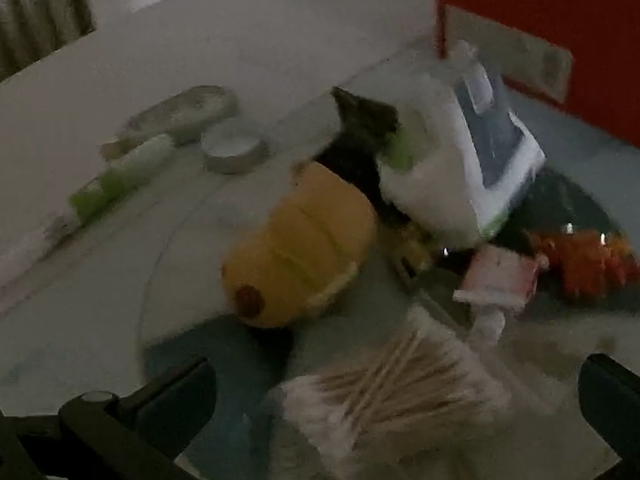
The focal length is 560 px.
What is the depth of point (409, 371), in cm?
21.0
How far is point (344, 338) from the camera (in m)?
0.242
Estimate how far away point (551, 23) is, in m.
0.326
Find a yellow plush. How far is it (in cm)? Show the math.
Location: (284, 272)
Opposite edges: (242, 319), (358, 190)
Size in pixels = √((358 − 242)² + (319 − 190)²) = 173 px
Actual size ≈ 7.5 cm
Depth = focal length × actual size / size in pixels = 560 × 7.5 / 173 = 24.3 cm
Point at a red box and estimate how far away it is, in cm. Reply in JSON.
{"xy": [632, 13], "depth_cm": 28.4}
